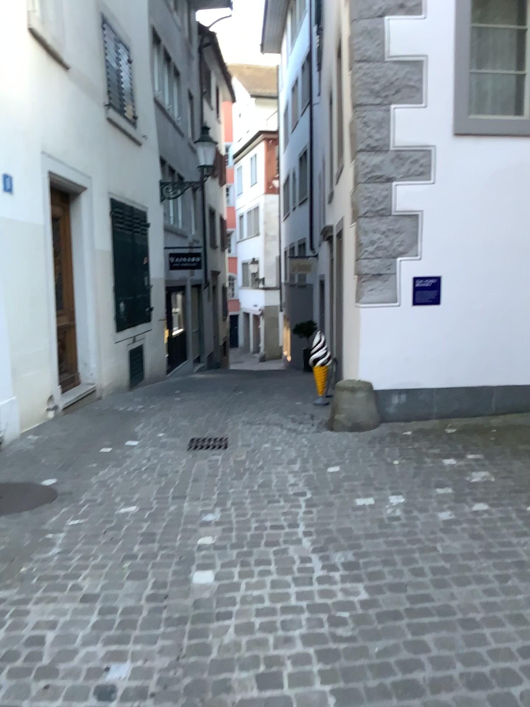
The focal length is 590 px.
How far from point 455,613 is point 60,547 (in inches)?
79.9

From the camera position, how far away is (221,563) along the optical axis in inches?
115

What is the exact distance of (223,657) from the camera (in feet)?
6.98

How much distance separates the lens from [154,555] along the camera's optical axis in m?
3.04

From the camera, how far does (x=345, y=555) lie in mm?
2914

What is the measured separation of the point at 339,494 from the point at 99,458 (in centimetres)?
217

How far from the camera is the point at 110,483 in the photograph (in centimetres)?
427

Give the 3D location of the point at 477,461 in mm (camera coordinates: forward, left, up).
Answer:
(4414, -1604, -867)

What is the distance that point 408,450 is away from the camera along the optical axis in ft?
15.9

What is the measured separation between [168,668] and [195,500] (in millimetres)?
1820

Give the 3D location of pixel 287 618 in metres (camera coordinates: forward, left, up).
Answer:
(2.37, -0.09, -1.10)

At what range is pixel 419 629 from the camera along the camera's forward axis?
224 centimetres

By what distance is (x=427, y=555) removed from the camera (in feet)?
9.36

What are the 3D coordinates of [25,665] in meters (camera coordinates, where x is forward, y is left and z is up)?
(2.12, 0.86, -1.15)

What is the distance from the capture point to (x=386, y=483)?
3988mm
